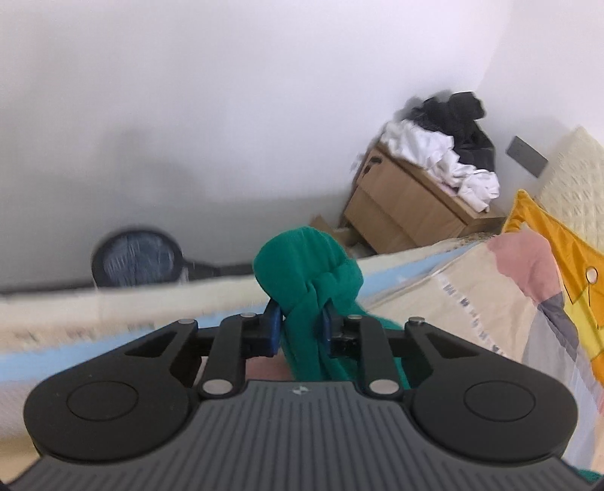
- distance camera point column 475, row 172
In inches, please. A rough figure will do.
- I'd say 30 in.
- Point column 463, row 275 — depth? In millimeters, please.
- Looks like 418 mm.
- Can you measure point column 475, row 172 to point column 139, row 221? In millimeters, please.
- Around 1030 mm, point to point.
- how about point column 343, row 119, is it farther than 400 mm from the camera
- Yes
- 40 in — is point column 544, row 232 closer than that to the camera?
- Yes
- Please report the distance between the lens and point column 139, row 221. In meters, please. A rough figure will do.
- Close to 0.72 m.
